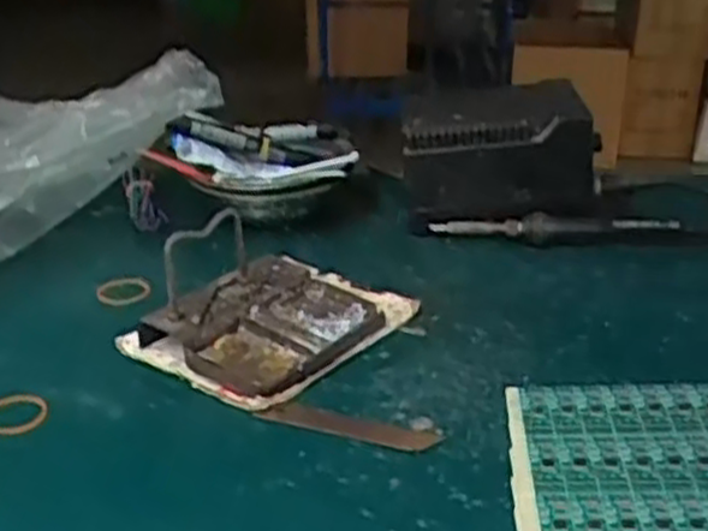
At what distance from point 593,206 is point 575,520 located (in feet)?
1.337

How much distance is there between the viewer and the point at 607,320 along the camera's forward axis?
57.4cm

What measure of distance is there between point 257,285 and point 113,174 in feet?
0.763

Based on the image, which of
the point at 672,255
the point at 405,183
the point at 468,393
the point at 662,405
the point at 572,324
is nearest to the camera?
the point at 662,405

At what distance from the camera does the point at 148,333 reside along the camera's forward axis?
542mm

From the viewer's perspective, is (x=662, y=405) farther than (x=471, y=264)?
No

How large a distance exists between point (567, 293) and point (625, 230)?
0.102 m

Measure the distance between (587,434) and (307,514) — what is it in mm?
135

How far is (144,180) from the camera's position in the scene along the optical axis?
767 mm

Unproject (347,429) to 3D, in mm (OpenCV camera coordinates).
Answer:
(-3, 86, 475)

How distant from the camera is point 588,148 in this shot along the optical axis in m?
0.680

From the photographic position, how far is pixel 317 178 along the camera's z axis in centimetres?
70.4

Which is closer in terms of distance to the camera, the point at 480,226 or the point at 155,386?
the point at 155,386

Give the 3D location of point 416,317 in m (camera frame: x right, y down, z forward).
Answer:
(0.040, 0.034, 0.584)

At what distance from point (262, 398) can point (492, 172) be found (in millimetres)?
284

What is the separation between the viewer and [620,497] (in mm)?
333

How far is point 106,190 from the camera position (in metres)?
0.774

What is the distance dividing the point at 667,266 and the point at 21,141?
0.446m

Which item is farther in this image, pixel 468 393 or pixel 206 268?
pixel 206 268

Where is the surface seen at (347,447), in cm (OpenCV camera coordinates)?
(-0.3, 9.2, 46.1)

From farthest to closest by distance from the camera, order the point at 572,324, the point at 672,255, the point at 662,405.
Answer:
1. the point at 672,255
2. the point at 572,324
3. the point at 662,405

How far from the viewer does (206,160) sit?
28.11 inches

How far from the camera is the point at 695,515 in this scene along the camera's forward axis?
324mm
